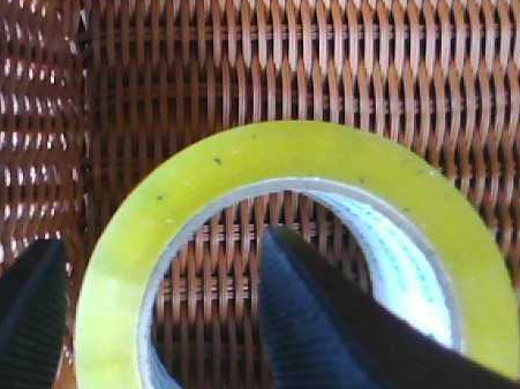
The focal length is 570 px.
* **the tape located at 299,220 left-right offset (cm; count left as positive):** -4.4
* **gripper advance to level with the tape located at 299,220 (cm):** 7.4
